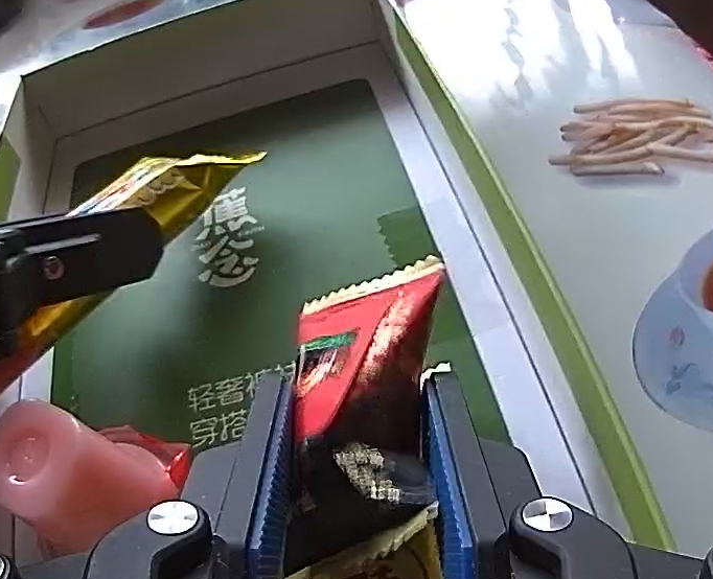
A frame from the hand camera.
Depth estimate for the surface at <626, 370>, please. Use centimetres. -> 14.6 centimetres
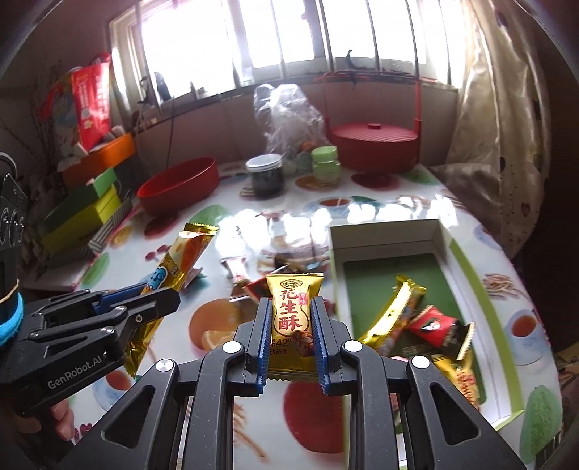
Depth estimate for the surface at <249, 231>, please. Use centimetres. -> 33.3 centimetres
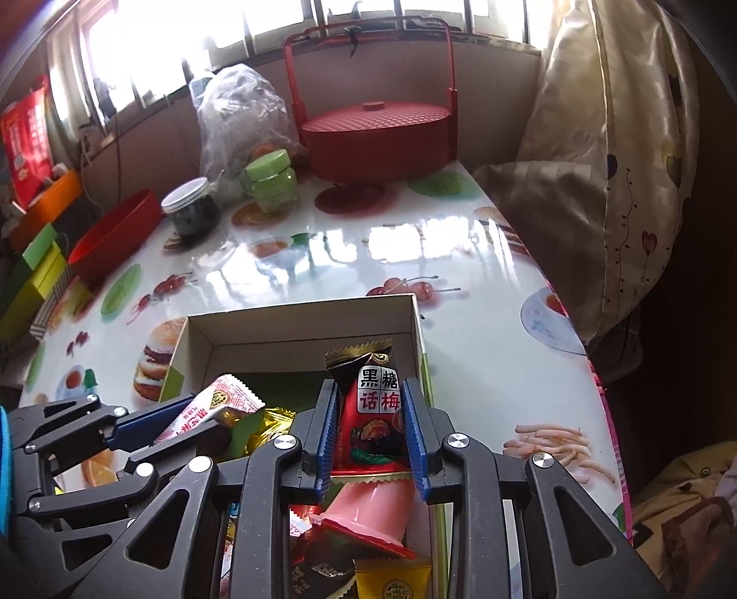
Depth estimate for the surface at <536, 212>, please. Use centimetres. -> 41.1 centimetres
